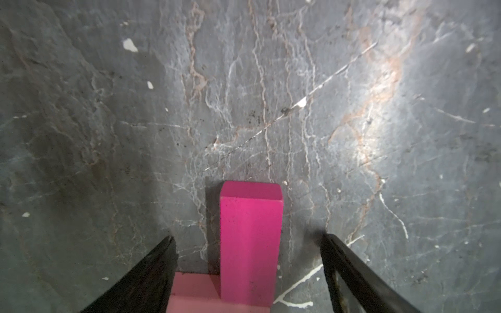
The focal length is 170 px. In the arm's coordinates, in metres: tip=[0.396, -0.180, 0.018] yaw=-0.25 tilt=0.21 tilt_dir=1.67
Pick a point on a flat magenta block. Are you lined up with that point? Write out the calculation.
Flat magenta block: at (250, 244)
Going straight down, the gripper lands at: (250, 248)
Gap right in the image ≈ 0.001 m
Gap up in the image ≈ 0.013 m
Image right, in the arm's axes = (cos(yaw), sin(yaw)) = (cos(-0.25), sin(-0.25)) = (0.969, -0.247)
Image up, in the arm's axes = (-sin(yaw), cos(yaw)) = (0.247, 0.969)
Move = gap right × image right + gap up × image up = 0.001 × (0.969, -0.247) + 0.013 × (0.247, 0.969) = (0.004, 0.012) m
New position = tip + move = (0.396, -0.180) + (0.004, 0.012) = (0.400, -0.168) m
Distance to move = √(0.004² + 0.012²) = 0.013 m
Lined up (within 0.02 m)? 0.013 < 0.02, so yes
